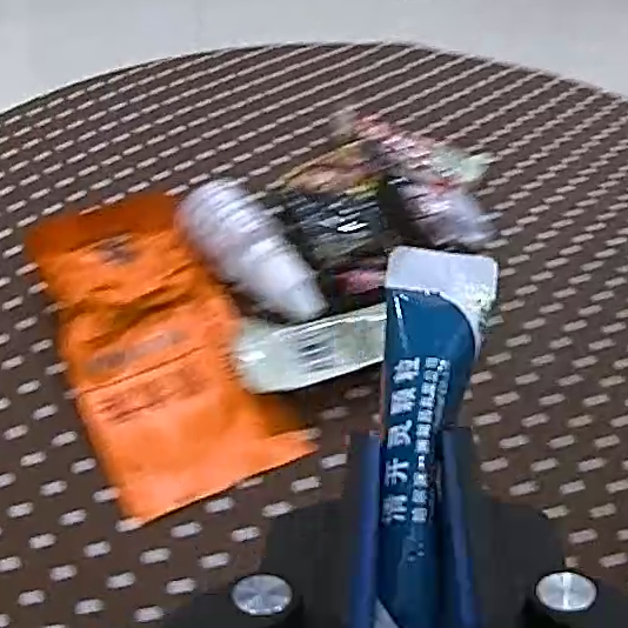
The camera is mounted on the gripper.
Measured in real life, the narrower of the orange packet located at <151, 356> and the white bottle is the white bottle.
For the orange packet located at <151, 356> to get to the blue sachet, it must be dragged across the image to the right.
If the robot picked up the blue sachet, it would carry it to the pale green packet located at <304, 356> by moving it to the left in the frame.
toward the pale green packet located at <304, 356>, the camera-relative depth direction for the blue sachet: farther
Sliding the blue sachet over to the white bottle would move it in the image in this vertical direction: up.
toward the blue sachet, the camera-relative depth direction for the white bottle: closer
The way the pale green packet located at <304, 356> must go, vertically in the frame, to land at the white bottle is up.
